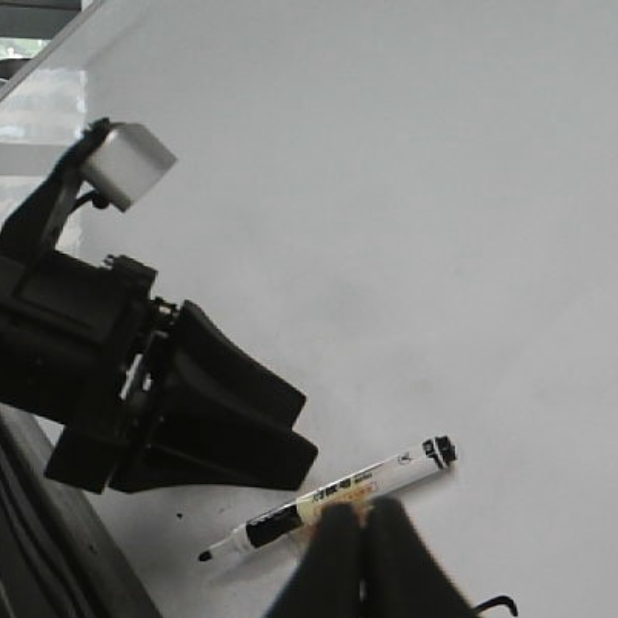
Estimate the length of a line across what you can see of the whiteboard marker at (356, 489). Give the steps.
Real size ≈ 14.9 cm
Edge pixels: (198, 558), (453, 447)
Size in the image = √((453 - 198)² + (558 - 447)²) = 278 px
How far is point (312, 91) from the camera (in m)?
0.58
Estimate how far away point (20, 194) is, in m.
0.72
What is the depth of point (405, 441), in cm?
38.1
